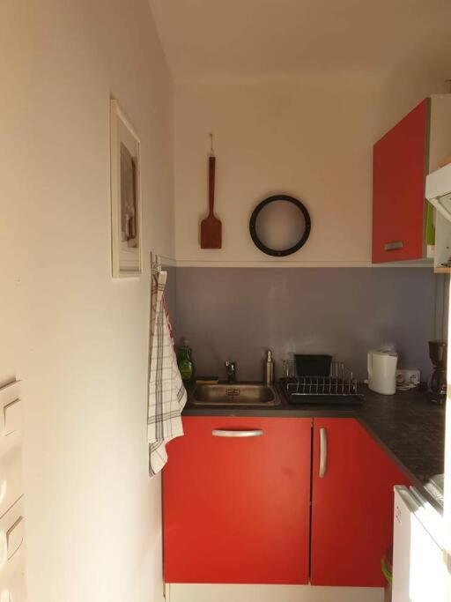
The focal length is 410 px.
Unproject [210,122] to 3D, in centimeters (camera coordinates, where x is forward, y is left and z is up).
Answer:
(229, 8, 100)

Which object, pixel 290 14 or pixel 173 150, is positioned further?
pixel 173 150

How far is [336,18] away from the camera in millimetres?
1703

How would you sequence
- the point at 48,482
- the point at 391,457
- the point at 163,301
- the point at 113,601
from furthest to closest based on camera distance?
the point at 163,301, the point at 391,457, the point at 113,601, the point at 48,482

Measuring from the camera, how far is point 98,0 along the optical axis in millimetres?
979

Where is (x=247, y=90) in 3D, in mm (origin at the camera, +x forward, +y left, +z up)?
(2277, -120, 1166)

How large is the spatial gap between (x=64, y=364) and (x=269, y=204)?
1.77 meters

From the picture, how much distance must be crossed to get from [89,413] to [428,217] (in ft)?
4.92

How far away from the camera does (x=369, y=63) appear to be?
6.88 feet

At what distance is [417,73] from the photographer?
85.7 inches

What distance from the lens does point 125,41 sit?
1.24 m

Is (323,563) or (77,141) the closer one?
(77,141)

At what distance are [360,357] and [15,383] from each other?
2064 millimetres

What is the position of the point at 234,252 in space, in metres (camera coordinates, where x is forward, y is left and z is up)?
(2.34, -0.05, 0.28)

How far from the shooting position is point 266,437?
6.10 ft

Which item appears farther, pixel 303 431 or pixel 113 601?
pixel 303 431

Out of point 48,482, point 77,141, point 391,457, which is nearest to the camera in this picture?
point 48,482

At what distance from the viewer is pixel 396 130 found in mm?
1956

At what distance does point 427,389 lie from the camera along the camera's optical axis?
2199mm

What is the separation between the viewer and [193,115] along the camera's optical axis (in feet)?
7.52

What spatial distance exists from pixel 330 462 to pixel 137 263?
124cm

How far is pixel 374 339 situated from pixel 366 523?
95 centimetres

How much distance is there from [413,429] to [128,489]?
3.62ft
